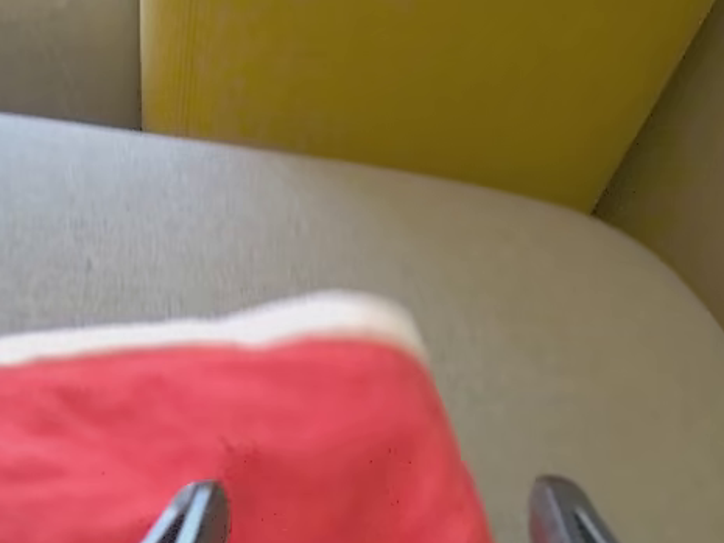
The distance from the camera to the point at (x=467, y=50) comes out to 45 cm.
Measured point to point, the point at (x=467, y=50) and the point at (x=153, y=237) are 21 cm apart.
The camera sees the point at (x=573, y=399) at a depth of 31 cm.
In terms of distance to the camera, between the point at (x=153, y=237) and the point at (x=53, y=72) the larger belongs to the point at (x=53, y=72).
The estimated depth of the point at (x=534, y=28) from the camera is 44 cm.
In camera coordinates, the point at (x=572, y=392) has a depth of 31 cm.
